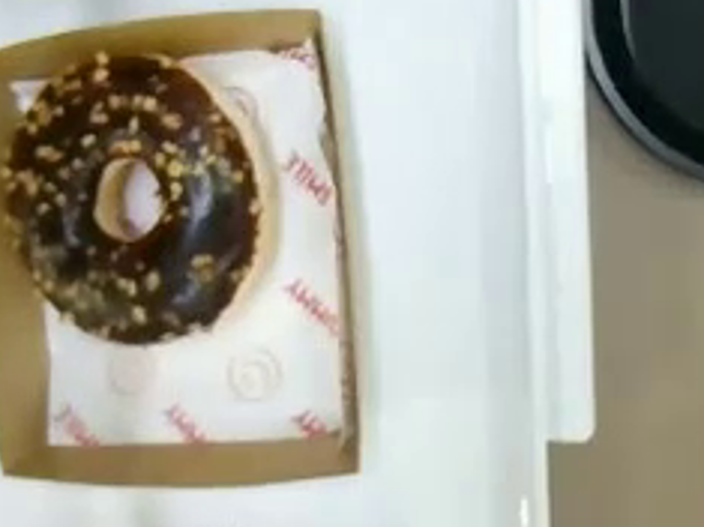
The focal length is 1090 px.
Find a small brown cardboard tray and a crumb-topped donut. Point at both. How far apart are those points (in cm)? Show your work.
Small brown cardboard tray: pixel (10, 309), depth: about 35.4 cm
Crumb-topped donut: pixel (115, 133), depth: about 32.5 cm
Gap in the image plane: about 7.6 cm
Depth gap = 35.4 - 32.5 = 2.9 cm
Total distance = sqrt(gap in the image plane^2 + depth gap^2) = sqrt(7.6^2 + 2.9^2) = 8.1 cm
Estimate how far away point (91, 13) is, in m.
0.357
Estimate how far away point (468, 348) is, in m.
0.354
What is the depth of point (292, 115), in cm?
35.3
